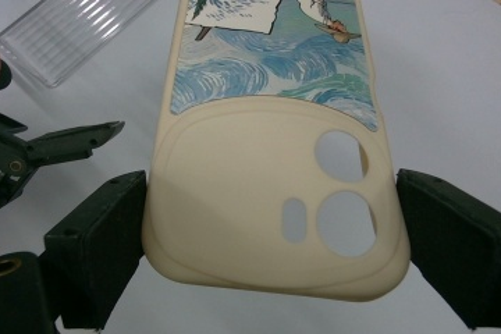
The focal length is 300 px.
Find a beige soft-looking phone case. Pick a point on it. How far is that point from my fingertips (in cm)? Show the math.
Where the fingertips would meet: at (268, 184), depth ≈ 11.2 cm
Beige soft-looking phone case: at (270, 86), depth ≈ 9.0 cm
Forward = object depth - fingertip depth = 9.0 - 11.2 = -2.2 cm
Right of the fingertips ≈ -0.1 cm
Down from the fingertips ≈ -3.0 cm
Total distance = √(forward² + right² + down²) = √((-2.2)² + (-0.1)² + (-3.0)²) = 3.7 cm
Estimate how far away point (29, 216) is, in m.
0.27
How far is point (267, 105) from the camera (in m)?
0.09
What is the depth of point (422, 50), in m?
0.30
